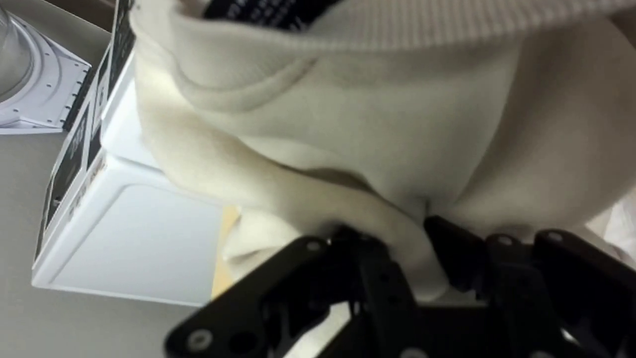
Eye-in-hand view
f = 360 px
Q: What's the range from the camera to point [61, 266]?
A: It's about 78.4 centimeters away.
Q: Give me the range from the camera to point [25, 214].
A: Its depth is about 101.1 centimeters.
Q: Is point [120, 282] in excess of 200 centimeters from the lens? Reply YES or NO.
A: NO
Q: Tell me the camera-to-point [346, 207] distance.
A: Point [346, 207] sits about 11.8 centimeters away.
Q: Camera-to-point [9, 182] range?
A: Maybe 101.5 centimeters.
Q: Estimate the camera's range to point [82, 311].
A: About 100.2 centimeters from the camera.
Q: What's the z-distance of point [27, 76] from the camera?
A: It's about 110.9 centimeters away.
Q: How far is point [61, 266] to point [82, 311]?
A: It comes to 29.4 centimeters.
